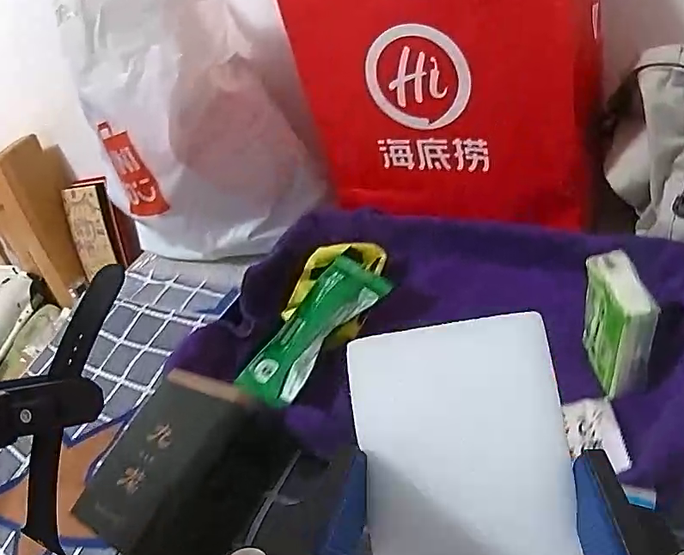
Measure how far the spot at pixel (81, 41) and the spot at pixel (121, 447) are from each other. Give it in cm. Answer in a sentence.
Answer: The spot at pixel (121, 447) lies at a distance from the spot at pixel (81, 41) of about 34.2cm.
Any idea how far the spot at pixel (84, 203) is from the spot at pixel (451, 161)? Give it in cm. Answer in a sentence.
Answer: The Euclidean distance from the spot at pixel (84, 203) to the spot at pixel (451, 161) measures 75.5cm.
Check: the spot at pixel (121, 447) nearer than 70cm to camera? Return a boolean.
Answer: True
How far back from the lens is the spot at pixel (84, 203)? Give it in cm. Answer in a sentence.
Answer: From where the picture was taken, the spot at pixel (84, 203) is about 89.6cm away.
Say which is nearer to the lens: the spot at pixel (49, 553) or the spot at pixel (81, 41). Answer in a sentence.
Answer: Comparing the spot at pixel (49, 553) and the spot at pixel (81, 41), the smaller distance from the camera belongs to the spot at pixel (49, 553).
What's the distance from my viewpoint to the spot at pixel (348, 112)? Give it in cm. Answer in a sentence.
Answer: The camera sees the spot at pixel (348, 112) at a depth of 42.5cm.
Find the distance between the spot at pixel (348, 112) and the spot at pixel (624, 163). Give it in cm. Answer in a sentence.
Answer: A string stretched from the spot at pixel (348, 112) to the spot at pixel (624, 163) would measure 22.3cm.
